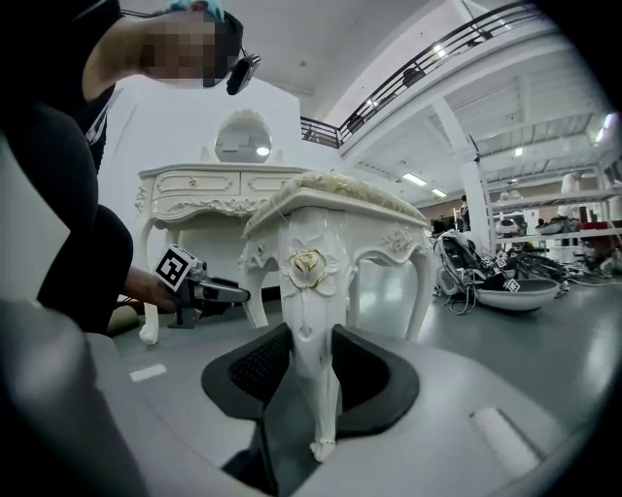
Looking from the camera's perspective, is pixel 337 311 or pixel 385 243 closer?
pixel 337 311

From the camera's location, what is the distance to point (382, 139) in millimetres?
2202

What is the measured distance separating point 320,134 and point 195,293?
374.3 cm

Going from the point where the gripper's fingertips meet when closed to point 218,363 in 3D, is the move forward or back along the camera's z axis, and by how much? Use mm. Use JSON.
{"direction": "back", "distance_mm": 58}

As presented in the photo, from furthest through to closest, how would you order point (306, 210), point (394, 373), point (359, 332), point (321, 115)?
1. point (321, 115)
2. point (306, 210)
3. point (359, 332)
4. point (394, 373)

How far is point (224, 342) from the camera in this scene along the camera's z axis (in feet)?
0.217

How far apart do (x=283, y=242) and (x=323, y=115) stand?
400.6 cm

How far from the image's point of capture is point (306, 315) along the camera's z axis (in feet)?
0.311

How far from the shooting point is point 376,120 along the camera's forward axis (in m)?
1.813

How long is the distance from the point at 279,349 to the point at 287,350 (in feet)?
0.039

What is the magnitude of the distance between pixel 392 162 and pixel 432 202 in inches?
104.23

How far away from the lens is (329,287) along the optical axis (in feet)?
0.321

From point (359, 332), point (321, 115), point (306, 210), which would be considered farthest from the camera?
point (321, 115)

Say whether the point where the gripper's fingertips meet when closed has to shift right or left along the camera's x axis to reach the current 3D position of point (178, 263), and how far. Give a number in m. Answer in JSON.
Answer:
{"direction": "left", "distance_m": 0.227}

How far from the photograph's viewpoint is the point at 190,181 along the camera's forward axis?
1.461 ft

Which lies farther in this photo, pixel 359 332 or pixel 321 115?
pixel 321 115

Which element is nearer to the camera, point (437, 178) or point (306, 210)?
point (306, 210)

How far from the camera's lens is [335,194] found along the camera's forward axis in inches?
4.18

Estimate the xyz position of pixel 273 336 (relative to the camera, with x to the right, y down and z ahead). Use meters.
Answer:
(-0.023, 0.052, 0.081)

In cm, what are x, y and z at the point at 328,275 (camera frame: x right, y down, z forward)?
(1.2, 1.6, 9.8)

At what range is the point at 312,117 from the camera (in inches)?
109.93

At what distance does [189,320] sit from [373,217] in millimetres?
349

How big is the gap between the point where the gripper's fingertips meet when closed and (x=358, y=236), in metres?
0.079

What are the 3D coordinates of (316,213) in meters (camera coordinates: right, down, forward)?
(0.004, -0.028, 0.106)

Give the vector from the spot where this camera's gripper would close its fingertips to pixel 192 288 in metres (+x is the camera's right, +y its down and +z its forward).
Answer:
(-0.217, 0.019, 0.124)

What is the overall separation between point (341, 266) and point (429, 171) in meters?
4.702

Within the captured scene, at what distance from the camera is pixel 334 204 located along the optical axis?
105mm
